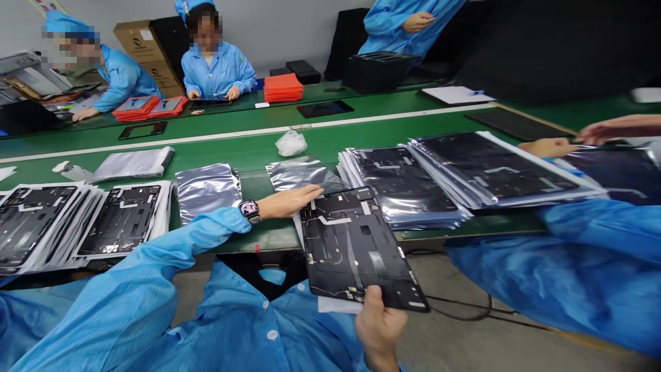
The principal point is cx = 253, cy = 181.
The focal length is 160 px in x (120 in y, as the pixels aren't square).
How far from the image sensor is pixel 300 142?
0.59m

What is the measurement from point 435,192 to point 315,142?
48.1 cm

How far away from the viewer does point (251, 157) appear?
65.7 cm

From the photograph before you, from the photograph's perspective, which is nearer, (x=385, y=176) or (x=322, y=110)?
(x=385, y=176)

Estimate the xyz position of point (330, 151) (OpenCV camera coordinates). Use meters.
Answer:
(0.363, -0.190, 0.774)

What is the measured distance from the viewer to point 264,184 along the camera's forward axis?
55.0cm

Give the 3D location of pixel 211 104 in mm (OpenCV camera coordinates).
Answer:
(-280, -686, 1089)

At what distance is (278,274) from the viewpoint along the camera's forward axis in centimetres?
61.7

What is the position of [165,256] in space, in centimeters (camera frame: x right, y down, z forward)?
(-16.4, 18.2, 30.3)

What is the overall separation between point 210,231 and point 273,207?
0.458 ft

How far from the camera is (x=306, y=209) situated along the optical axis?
415 mm

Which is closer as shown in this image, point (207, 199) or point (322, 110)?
point (207, 199)

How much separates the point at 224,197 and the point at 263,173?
0.18 m

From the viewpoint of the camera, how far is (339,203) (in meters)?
0.37

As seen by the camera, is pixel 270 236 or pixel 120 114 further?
pixel 120 114

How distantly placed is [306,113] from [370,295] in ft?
3.10

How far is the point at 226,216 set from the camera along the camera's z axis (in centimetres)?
34.2

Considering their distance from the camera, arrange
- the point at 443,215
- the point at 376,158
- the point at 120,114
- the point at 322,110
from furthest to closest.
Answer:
the point at 120,114 → the point at 322,110 → the point at 376,158 → the point at 443,215

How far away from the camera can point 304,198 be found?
0.35 meters

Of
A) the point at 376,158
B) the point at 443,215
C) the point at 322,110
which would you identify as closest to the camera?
the point at 443,215

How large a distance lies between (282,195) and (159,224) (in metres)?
0.38

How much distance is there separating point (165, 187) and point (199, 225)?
302 millimetres

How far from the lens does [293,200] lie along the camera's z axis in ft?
1.14
